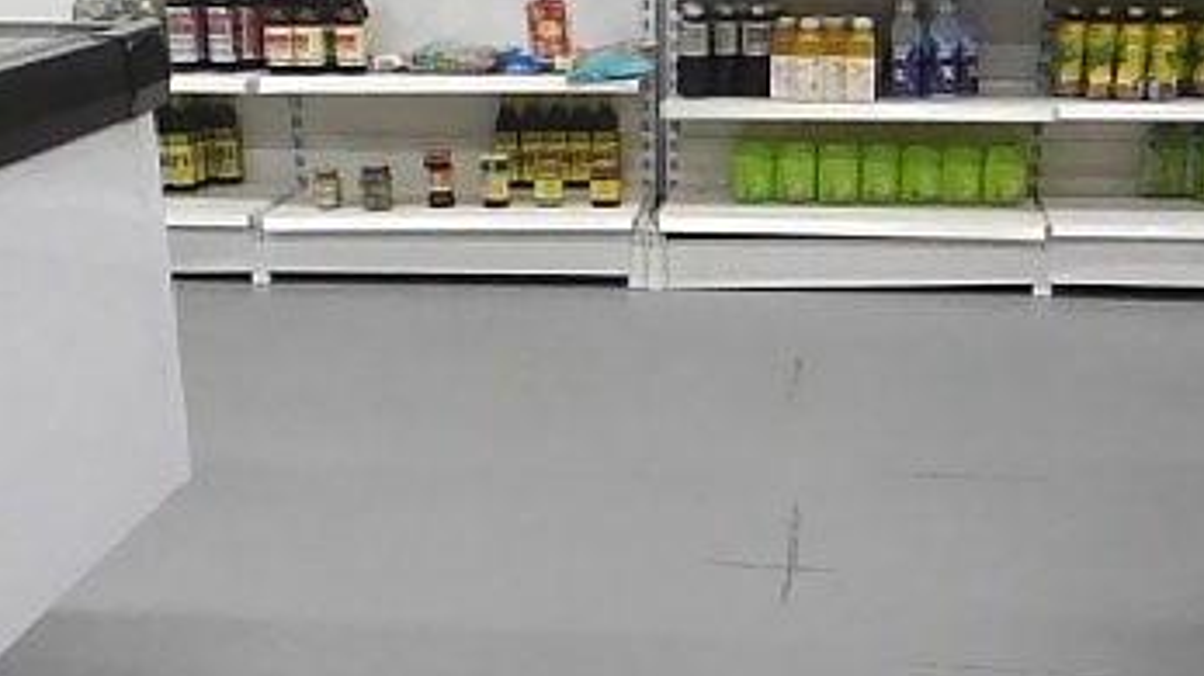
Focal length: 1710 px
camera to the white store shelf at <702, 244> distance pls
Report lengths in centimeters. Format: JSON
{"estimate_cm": 394.1}
